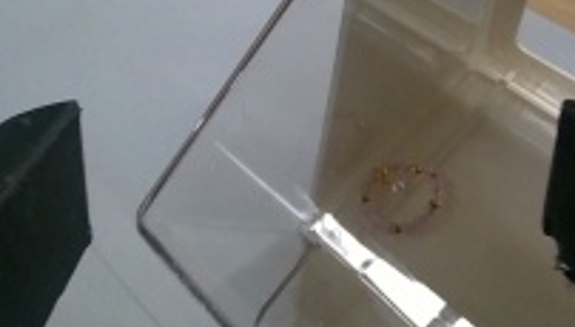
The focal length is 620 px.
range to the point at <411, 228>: 8 inches
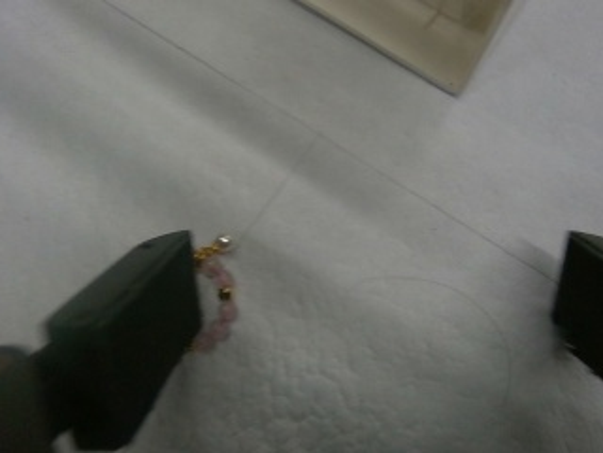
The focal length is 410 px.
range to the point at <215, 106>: 5 inches
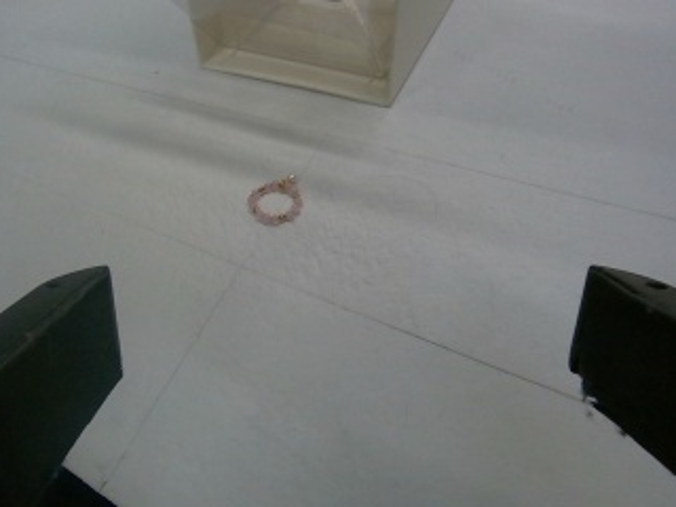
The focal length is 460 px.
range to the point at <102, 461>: 7 inches
